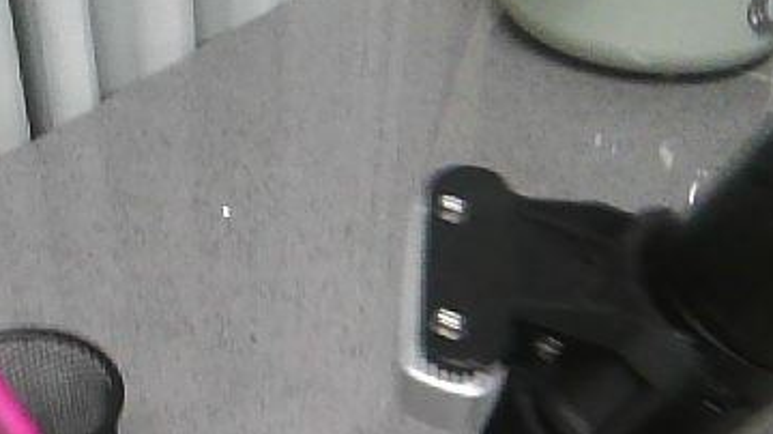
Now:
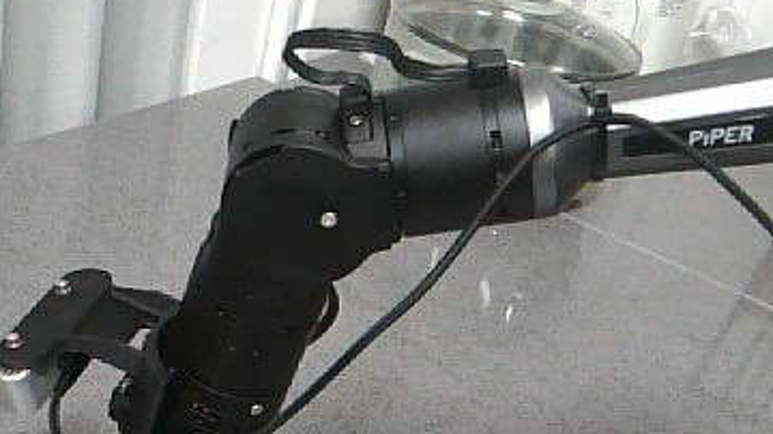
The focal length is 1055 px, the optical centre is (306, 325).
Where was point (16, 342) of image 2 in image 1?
moved
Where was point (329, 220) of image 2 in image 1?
moved
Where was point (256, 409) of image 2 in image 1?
moved
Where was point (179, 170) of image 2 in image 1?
[299, 95]
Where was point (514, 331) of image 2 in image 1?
hidden
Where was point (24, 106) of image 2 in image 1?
[120, 47]
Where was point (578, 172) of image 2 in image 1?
moved
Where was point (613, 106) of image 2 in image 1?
moved
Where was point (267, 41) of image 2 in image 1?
out of view
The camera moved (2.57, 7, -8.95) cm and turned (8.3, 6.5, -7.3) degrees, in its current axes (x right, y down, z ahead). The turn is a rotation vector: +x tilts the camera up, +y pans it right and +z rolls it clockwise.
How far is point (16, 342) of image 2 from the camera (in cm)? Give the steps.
Same point in image 1: it moved, so can't triangulate
Depth ≈ 43.0 cm
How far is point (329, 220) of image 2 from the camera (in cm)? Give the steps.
Same point in image 1: it moved, so can't triangulate
Depth ≈ 37.7 cm
